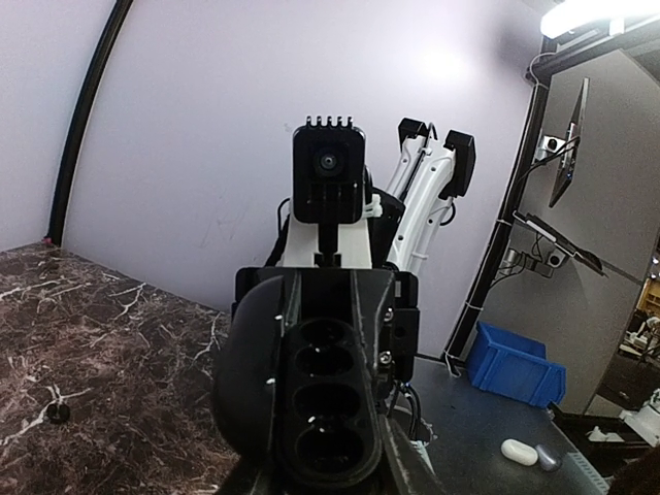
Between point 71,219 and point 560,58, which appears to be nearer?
point 560,58

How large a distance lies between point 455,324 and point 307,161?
722mm

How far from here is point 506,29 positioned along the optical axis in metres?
0.653

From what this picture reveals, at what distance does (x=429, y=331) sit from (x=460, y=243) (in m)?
0.214

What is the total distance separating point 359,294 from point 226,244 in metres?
0.638

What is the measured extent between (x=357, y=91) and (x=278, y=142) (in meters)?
0.197

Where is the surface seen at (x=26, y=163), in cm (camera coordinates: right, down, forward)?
(-63.0, -18.3, 55.7)

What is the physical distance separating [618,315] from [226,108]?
147.3cm

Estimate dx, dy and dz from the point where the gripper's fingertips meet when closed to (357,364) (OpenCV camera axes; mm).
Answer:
(7, -23, 0)

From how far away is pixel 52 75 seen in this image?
53.4cm

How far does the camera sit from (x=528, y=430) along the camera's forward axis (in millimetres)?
539

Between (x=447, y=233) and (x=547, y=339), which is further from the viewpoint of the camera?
(x=547, y=339)

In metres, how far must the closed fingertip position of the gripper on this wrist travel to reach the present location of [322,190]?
0.117

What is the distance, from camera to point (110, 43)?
648 mm

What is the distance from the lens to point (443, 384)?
661mm

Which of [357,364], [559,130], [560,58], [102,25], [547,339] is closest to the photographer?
[357,364]

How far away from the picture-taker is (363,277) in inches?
6.44

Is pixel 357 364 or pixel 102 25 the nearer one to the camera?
pixel 357 364

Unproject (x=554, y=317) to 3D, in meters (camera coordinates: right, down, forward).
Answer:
(0.780, 0.227, 0.996)

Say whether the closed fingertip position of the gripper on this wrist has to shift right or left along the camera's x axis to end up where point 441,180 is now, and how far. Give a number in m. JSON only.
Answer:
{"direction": "right", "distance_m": 0.135}

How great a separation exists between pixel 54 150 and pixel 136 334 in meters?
0.517

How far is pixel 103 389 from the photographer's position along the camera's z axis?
1.124 ft

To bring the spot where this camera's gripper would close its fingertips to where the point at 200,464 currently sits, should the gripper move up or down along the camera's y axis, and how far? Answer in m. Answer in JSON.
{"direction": "down", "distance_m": 0.165}

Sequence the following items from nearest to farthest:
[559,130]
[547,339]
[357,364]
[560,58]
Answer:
[357,364] → [560,58] → [559,130] → [547,339]

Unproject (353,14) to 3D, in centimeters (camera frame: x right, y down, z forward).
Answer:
(6.9, -51.1, 65.5)

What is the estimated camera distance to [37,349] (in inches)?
13.48

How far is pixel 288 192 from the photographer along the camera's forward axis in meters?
0.727
